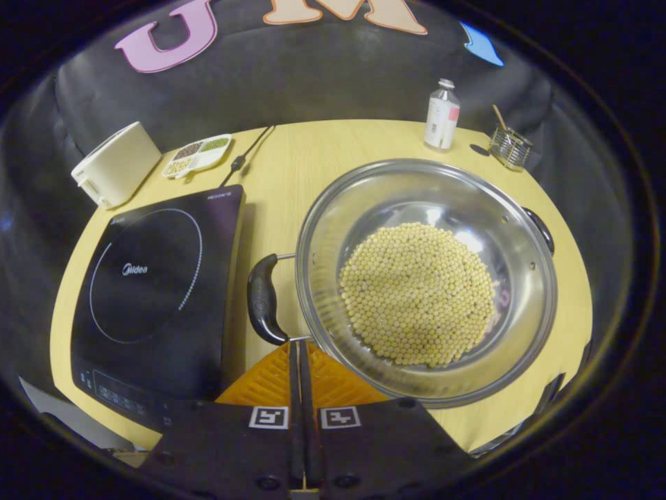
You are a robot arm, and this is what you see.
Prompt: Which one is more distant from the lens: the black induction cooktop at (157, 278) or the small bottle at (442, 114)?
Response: The small bottle

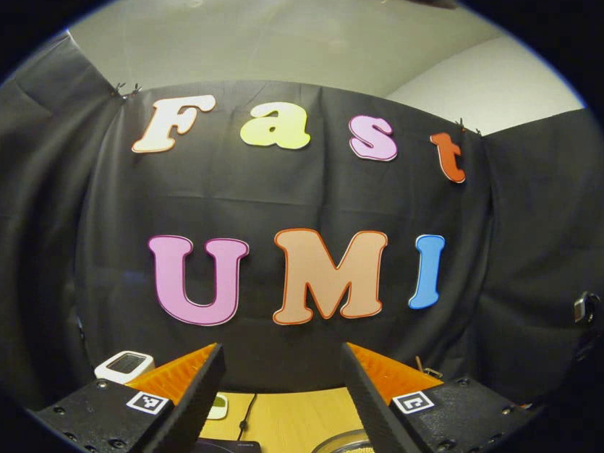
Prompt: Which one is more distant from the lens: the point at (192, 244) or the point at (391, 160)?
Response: The point at (391, 160)

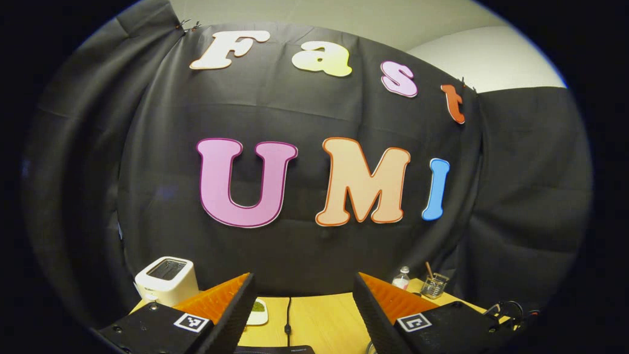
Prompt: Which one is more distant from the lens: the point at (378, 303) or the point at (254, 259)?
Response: The point at (254, 259)

